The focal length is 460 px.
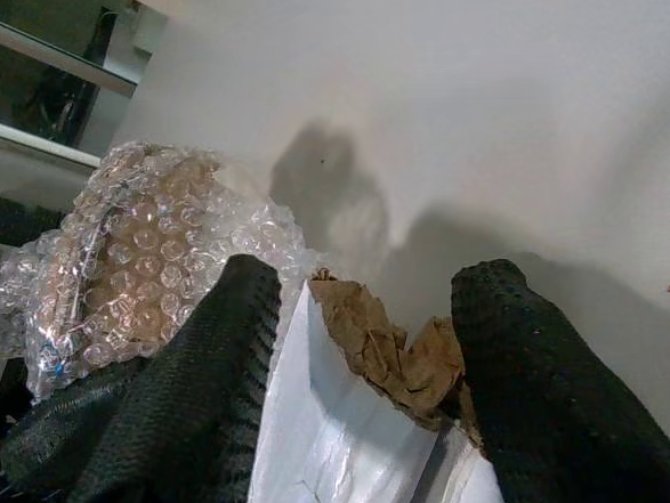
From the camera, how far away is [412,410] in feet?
0.319

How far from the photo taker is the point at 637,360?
0.251ft

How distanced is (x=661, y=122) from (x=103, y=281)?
0.156 meters

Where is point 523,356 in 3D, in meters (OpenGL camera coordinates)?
(0.029, -0.016, -0.072)

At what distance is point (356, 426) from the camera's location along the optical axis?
104 millimetres

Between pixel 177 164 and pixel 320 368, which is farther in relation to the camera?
pixel 177 164

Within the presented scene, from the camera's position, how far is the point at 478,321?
0.291 feet

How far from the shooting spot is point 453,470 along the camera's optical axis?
89 mm

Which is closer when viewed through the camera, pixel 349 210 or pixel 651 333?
pixel 651 333

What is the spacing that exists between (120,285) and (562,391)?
135 mm

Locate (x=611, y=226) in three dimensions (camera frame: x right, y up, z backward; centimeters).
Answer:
(5.2, 0.5, -8.7)

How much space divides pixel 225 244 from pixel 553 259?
0.345 feet

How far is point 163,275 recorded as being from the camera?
0.513 ft

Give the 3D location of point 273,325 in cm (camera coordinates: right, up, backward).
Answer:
(-1.2, -1.4, -9.1)

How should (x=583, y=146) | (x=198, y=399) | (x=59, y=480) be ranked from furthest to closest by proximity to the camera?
(x=59, y=480) → (x=583, y=146) → (x=198, y=399)

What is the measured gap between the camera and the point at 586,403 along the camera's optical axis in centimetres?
6.2

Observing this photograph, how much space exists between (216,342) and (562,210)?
0.074m

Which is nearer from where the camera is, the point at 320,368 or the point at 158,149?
the point at 320,368

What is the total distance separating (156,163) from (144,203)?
0.051ft

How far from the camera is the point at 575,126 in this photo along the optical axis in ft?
0.324

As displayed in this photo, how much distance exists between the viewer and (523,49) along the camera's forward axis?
115 mm

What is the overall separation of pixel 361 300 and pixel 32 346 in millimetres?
114

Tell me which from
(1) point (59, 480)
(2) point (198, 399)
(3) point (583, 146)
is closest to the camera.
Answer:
(2) point (198, 399)
